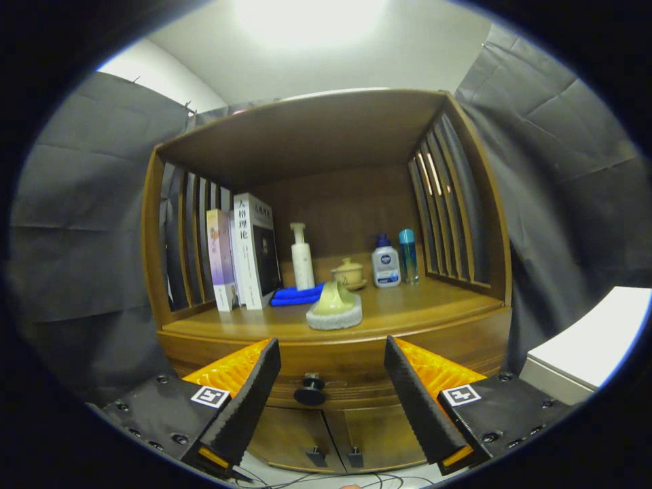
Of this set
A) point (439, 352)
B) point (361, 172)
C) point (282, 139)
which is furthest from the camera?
point (361, 172)

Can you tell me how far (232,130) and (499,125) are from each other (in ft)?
4.089

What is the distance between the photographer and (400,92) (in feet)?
0.846

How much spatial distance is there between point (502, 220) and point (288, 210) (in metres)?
0.534

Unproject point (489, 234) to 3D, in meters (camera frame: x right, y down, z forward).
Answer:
(0.224, -0.018, 0.247)

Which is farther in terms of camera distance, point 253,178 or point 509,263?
point 253,178

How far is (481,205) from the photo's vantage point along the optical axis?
254 mm

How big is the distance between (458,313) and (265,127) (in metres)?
0.458

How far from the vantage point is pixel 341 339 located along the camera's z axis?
0.240 metres

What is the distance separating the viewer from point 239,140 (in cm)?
36.9

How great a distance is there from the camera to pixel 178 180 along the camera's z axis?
88.7 centimetres

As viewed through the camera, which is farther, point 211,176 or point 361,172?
point 361,172

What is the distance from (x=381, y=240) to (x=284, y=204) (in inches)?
11.99

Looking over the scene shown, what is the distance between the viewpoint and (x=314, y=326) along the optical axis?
271 mm

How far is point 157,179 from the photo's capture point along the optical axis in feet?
1.015

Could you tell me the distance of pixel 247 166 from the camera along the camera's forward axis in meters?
0.495

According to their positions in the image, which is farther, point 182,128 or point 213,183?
point 182,128

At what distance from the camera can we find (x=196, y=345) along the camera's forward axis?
0.844 feet

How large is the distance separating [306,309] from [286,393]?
186 mm

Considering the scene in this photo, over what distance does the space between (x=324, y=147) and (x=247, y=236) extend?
0.277 metres

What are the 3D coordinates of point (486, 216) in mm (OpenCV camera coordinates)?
(219, -47, 246)

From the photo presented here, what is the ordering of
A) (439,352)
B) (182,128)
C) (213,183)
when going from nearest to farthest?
(439,352) → (213,183) → (182,128)

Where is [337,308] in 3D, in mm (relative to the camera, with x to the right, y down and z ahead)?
(14, 91, 269)
